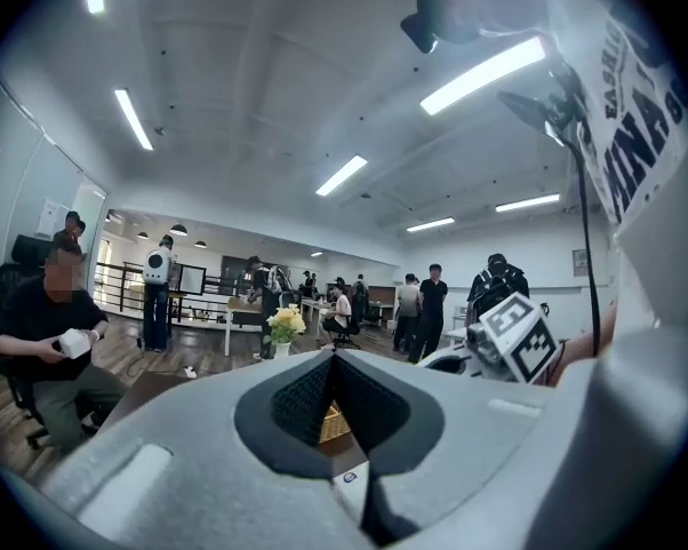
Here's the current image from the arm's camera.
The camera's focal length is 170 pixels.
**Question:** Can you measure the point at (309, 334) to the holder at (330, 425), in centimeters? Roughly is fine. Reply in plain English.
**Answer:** The real-world distance between the point at (309, 334) and the holder at (330, 425) is approximately 374 centimetres.

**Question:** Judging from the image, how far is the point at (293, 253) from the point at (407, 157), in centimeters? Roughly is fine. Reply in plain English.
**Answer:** The straight-line distance between the point at (293, 253) and the point at (407, 157) is 504 centimetres.

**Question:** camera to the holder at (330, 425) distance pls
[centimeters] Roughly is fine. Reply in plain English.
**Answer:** The distance between the lens and the holder at (330, 425) is 39 centimetres.

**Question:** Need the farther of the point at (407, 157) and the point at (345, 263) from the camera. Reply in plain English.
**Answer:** Between the point at (407, 157) and the point at (345, 263), the more distant from the lens is the point at (345, 263).

